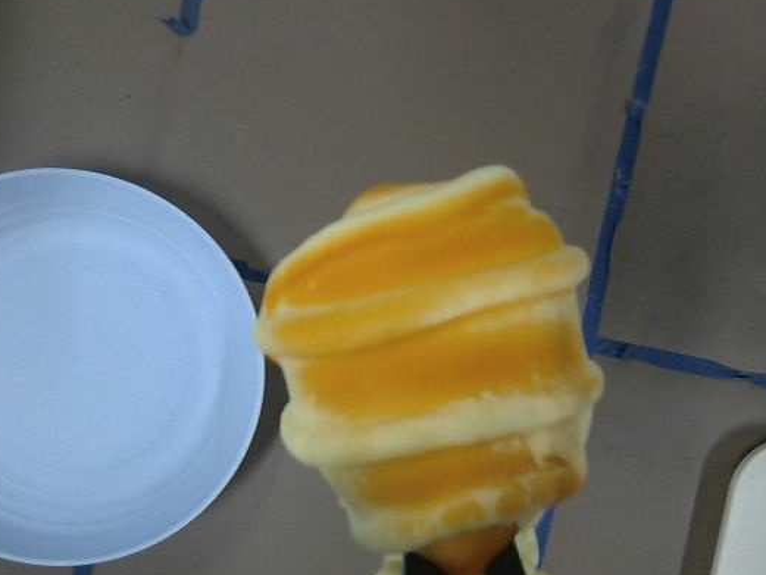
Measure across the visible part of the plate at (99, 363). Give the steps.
Real size ≈ 19.9 cm
Edges: (97, 174), (97, 561)
Size in the image = 561 − 174 = 387 px
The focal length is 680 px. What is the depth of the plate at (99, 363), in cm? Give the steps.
Depth = focal length × real size / size in the image = 680 × 19.9 / 387 = 35.0 cm
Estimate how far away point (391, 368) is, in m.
0.12
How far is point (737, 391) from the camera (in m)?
0.39
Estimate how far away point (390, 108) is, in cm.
36.4
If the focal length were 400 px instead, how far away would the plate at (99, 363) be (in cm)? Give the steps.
Depth = focal length × real size / size in the image = 400 × 19.9 / 387 = 20.6 cm
